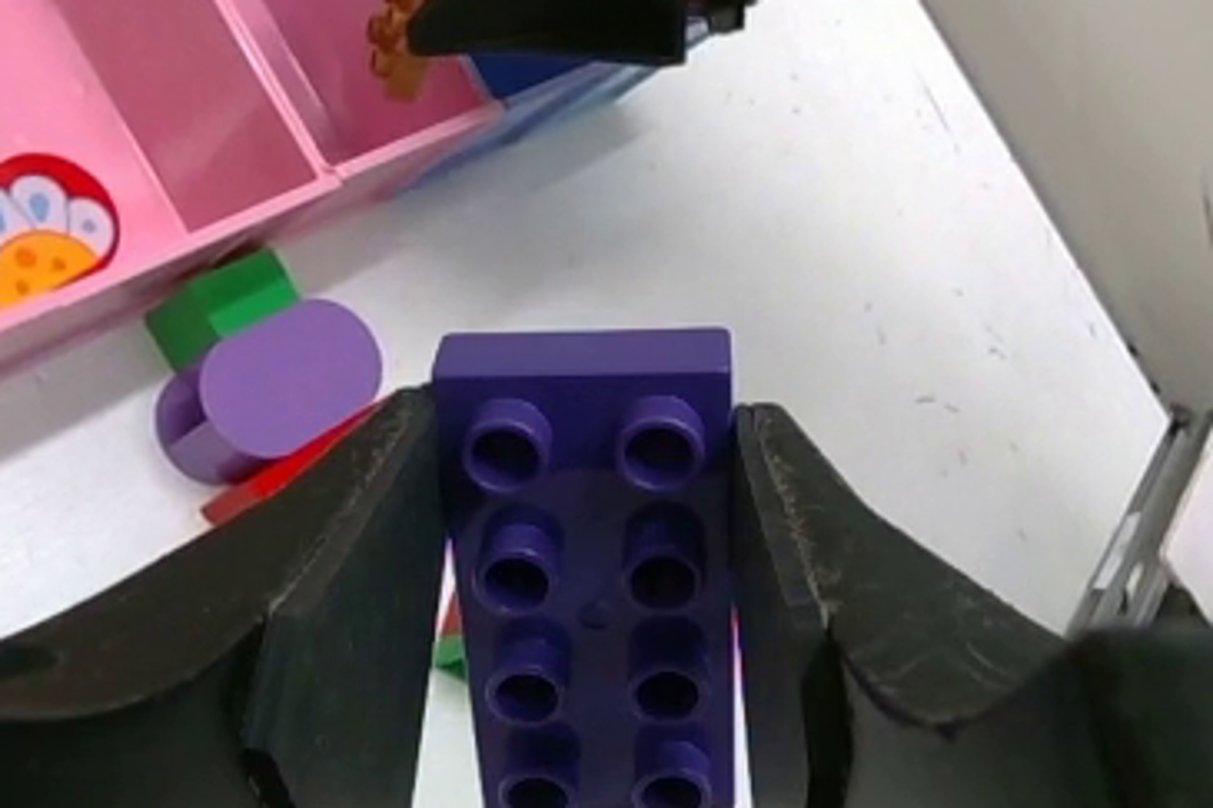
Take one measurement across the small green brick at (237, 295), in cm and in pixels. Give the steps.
Actual span: about 4.4 cm
Opposite edges: (157, 345), (284, 267)
Span in pixels = sqrt((284 - 157)^2 + (345 - 267)^2) = 149 px
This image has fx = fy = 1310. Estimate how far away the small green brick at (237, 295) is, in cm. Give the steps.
Distance = focal length * actual span / span in pixels = 1310 * 4.4 / 149 = 38.7 cm
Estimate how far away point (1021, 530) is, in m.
0.677
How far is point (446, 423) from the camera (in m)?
0.137
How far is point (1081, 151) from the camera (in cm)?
90.5
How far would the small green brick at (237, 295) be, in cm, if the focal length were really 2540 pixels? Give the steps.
Distance = focal length * actual span / span in pixels = 2540 * 4.4 / 149 = 75.0 cm
